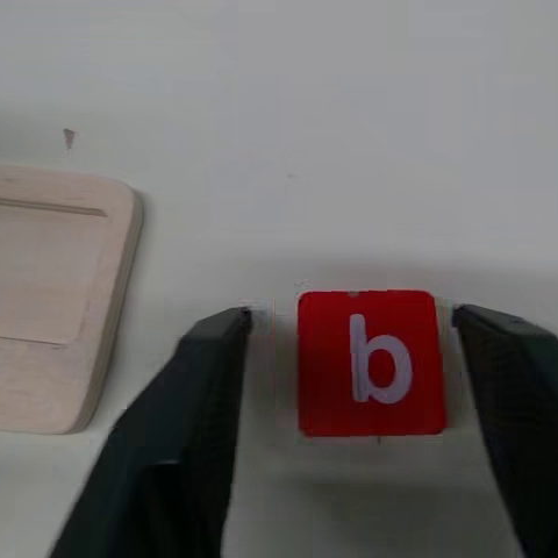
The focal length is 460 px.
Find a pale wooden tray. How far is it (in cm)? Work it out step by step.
Location: (27, 302)
Endpoints: (19, 431), (44, 169)
Size in the image = √((44 − 19)² + (431 − 169)²) = 263 px
Physical size ≈ 6.2 cm
Distance from the camera = focal length × physical size / size in the image = 460 × 6.2 / 263 = 10.8 cm
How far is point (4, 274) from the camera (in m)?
0.109
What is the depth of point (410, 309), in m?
0.101
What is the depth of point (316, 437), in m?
0.095
